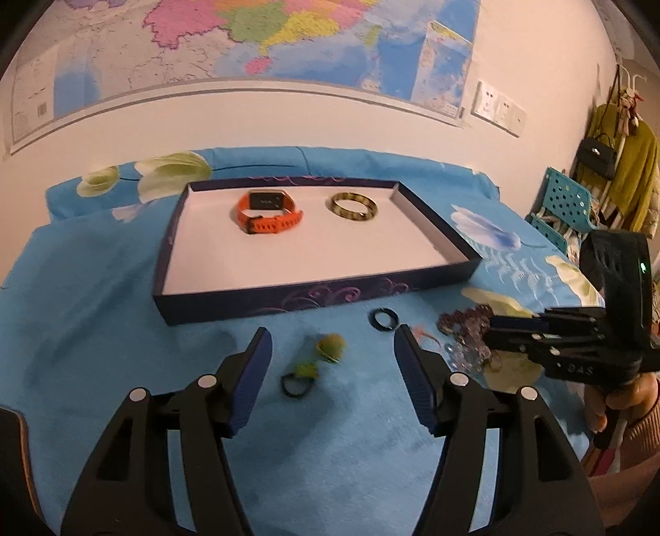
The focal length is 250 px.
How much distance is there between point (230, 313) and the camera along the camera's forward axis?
0.17 metres

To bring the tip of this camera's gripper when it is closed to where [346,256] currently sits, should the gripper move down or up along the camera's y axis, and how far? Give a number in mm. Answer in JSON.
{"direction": "up", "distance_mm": 44}

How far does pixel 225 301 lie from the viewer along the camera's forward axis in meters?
0.16

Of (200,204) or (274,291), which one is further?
(200,204)

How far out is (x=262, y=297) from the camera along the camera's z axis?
0.541 feet

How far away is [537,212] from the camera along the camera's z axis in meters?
0.79

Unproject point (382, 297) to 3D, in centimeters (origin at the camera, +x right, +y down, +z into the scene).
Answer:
(4.3, 2.7, 21.3)

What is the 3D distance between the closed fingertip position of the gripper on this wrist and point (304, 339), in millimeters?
47

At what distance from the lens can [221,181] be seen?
276 mm

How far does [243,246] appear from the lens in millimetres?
231

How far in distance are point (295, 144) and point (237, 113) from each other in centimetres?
11.0

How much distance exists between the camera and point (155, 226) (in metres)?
0.23

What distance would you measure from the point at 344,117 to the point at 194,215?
0.28m

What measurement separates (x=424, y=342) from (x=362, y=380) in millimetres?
63

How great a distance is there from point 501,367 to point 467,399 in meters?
0.16

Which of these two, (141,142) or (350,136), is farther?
(350,136)

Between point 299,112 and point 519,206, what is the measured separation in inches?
33.53

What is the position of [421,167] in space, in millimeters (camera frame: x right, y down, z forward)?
(182, -199, 465)

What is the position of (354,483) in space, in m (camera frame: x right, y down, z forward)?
(0.012, 0.118, 0.099)

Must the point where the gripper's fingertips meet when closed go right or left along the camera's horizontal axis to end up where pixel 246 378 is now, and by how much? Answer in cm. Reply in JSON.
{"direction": "left", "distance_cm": 3.0}

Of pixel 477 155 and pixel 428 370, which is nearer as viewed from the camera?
pixel 428 370

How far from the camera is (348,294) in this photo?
192 mm

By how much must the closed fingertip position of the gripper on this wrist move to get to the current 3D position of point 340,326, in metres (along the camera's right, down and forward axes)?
(0.006, 0.010, 0.054)

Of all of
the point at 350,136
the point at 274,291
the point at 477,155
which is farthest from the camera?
the point at 477,155

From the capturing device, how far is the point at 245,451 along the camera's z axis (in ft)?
0.34

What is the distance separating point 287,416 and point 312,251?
0.15m

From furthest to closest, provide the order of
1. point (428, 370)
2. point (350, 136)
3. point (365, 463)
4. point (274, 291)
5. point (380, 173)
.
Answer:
point (380, 173), point (350, 136), point (274, 291), point (365, 463), point (428, 370)
